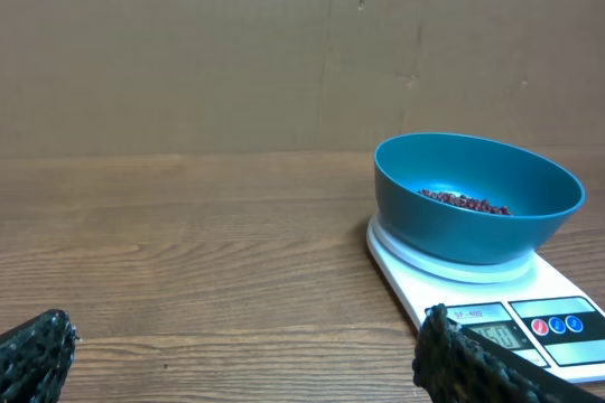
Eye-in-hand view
Input: sideways and vertical correction to aim the gripper at the display?
A. 0.187 meters left, 0.138 meters up
B. 0.187 meters left, 0.138 meters down
C. 0.187 meters right, 0.138 meters down
D. 0.187 meters right, 0.138 meters up
Output: C
Input: how far ahead of the gripper tips is the white scale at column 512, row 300 along its axis
A. 0.162 meters
B. 0.104 meters
C. 0.066 meters
Output: A
Input: Is the blue bowl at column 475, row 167 less than 0.6 meters from where the fingers end?
A. Yes
B. No
Output: A
Input: Along the approach direction, how far must the gripper still advance to reach the display?
A. 0.036 meters
B. 0.069 meters
C. 0.135 meters
Output: C
Input: gripper has to go right for the white scale?
A. Yes
B. No
Output: A
